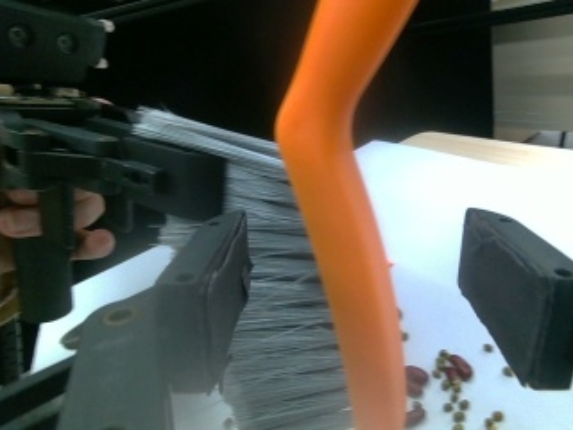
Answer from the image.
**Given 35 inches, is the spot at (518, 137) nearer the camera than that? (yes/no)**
No

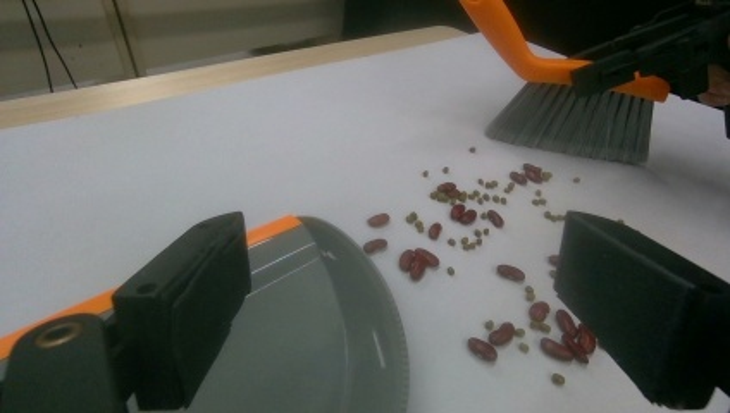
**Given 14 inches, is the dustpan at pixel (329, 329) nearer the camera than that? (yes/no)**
Yes

